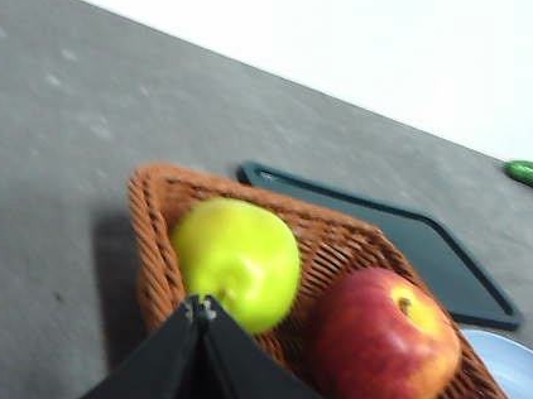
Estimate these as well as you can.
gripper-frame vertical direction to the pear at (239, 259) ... Down
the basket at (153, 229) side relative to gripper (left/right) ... Left
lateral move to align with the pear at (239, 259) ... Right 1.8cm
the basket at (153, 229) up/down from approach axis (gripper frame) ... Down 3.9cm
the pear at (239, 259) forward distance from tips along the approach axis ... 12.5cm
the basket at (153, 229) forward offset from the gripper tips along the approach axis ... 14.0cm
